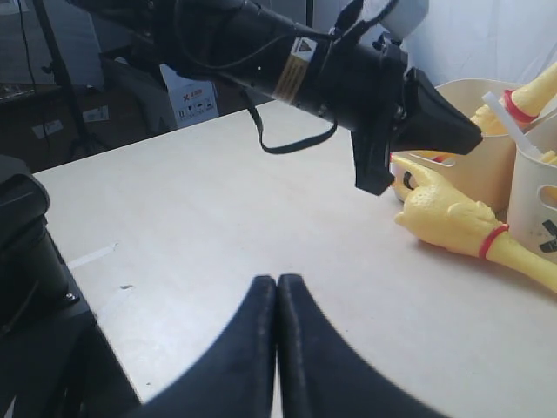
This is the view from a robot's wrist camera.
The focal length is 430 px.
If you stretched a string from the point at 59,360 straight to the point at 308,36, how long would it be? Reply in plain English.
My estimate is 0.405 metres.
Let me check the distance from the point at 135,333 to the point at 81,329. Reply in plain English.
About 0.060 metres, straight-line.
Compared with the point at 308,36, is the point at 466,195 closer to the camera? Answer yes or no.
no
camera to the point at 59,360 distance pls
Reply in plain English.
Estimated at 0.451 metres.
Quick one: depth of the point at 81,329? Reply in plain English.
Estimated at 0.488 metres.
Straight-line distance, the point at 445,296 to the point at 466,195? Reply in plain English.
Straight line: 0.131 metres.
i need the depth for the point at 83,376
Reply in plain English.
0.460 metres from the camera.
